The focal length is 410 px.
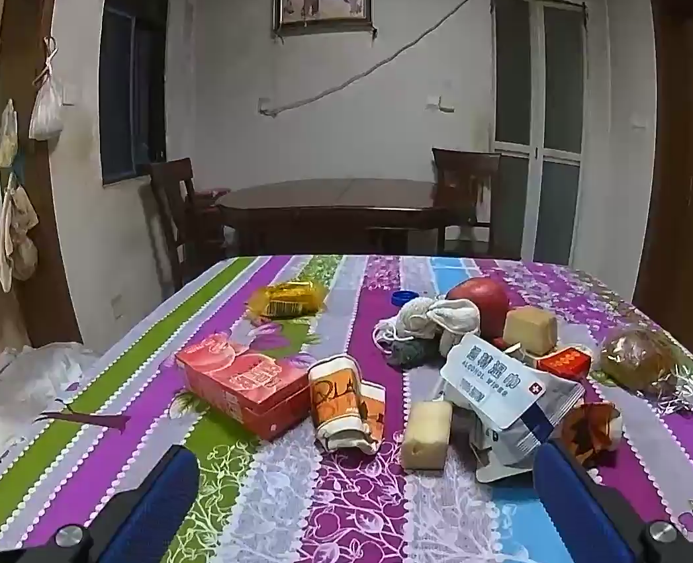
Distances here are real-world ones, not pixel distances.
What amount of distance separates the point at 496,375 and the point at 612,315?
1.329 feet

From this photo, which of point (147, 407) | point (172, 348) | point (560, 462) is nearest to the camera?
point (560, 462)

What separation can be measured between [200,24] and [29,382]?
2711 mm

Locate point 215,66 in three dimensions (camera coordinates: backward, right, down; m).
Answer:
(-2.601, -0.970, -1.617)

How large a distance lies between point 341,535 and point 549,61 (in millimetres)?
3274

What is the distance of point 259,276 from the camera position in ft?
2.36

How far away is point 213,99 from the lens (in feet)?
8.74

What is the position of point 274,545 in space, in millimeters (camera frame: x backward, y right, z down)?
(-203, -46, 156)

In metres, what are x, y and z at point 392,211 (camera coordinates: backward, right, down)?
(-1.375, 0.154, -0.242)

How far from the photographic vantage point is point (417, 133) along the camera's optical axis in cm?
263.5

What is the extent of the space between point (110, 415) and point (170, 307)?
28.5 centimetres

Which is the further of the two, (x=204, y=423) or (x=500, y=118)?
(x=500, y=118)

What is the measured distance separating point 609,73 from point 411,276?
2.89 m

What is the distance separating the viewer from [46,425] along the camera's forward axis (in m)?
0.30

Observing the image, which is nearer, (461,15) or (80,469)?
(80,469)

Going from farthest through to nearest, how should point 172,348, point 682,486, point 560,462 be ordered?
point 172,348
point 682,486
point 560,462

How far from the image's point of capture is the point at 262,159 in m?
2.77

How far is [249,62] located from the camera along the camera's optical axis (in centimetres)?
257.2

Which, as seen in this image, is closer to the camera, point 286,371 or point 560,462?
point 560,462

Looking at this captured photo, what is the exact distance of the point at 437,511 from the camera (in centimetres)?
22.7

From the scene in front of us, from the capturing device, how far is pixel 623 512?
2.44 inches

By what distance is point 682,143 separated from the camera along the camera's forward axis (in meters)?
1.76

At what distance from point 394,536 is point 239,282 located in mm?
551
